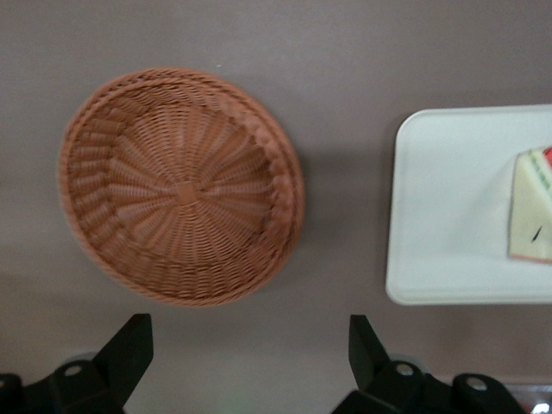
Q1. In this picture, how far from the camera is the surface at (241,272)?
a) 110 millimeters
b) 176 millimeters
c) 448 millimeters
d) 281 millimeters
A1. c

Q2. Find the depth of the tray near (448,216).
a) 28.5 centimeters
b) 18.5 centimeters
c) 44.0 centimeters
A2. c

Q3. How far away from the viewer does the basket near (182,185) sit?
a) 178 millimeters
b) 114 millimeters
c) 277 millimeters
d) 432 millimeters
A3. d

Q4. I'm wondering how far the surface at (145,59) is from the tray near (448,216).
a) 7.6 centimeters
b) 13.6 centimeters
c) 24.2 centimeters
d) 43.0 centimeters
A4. d

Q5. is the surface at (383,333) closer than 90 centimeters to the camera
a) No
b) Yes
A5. b

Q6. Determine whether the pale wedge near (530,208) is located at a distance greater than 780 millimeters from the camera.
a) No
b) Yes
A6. a

